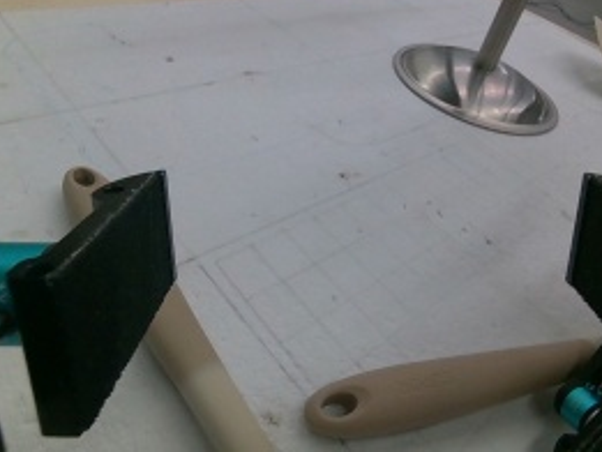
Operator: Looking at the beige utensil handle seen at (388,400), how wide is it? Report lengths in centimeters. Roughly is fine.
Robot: 2
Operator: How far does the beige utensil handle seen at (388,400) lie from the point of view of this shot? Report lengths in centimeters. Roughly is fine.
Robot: 17
